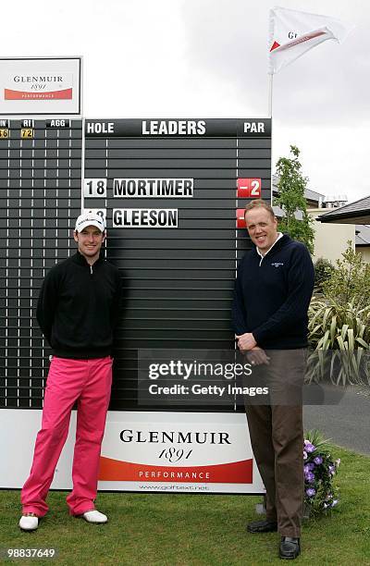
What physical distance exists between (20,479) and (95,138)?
2442 millimetres

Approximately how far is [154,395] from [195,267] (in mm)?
929

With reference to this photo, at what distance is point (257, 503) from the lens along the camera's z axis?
4.71 meters

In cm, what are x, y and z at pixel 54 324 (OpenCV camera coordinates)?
(-86, 27, 427)

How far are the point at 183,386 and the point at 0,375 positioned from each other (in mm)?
1293

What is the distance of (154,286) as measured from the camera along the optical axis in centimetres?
449

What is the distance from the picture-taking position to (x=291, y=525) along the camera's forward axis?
12.6 feet

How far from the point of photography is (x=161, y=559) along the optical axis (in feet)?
12.6

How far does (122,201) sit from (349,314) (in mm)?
6246

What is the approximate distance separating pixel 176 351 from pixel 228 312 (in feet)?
1.49

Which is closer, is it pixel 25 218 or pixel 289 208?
pixel 25 218

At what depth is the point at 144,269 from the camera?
4492 mm

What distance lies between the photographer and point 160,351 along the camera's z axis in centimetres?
446

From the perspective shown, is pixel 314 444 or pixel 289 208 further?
pixel 289 208

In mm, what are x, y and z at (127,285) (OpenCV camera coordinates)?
(-398, 16, 4484)

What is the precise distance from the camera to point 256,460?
4.12 metres

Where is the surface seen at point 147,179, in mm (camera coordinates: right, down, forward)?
(-258, -710, 4480)

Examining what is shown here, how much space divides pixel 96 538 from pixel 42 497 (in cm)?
49

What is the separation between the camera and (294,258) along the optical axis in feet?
12.3

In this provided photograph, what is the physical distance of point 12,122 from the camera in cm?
459

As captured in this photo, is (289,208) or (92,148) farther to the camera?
(289,208)
